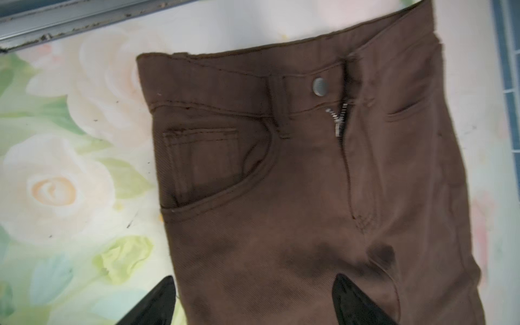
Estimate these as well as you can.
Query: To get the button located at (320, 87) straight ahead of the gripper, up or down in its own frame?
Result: Up.
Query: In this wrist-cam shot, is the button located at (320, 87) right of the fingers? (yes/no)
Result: Yes.
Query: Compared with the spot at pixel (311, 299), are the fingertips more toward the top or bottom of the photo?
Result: Top.
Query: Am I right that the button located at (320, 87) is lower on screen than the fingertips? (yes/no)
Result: No.
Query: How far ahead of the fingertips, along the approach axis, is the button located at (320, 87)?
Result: 13.0 centimeters forward.
